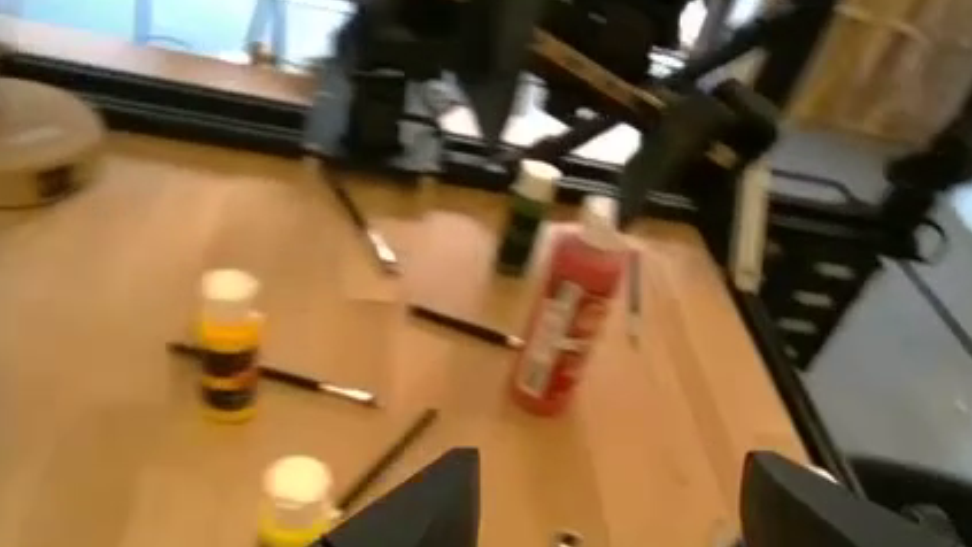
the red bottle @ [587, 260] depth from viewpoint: 458 mm
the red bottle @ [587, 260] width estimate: 43 mm
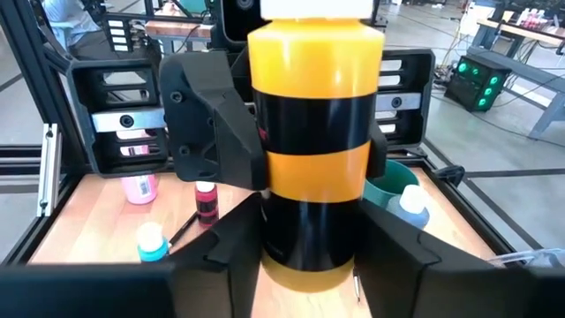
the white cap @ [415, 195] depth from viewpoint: 334 mm
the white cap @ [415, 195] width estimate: 26 mm
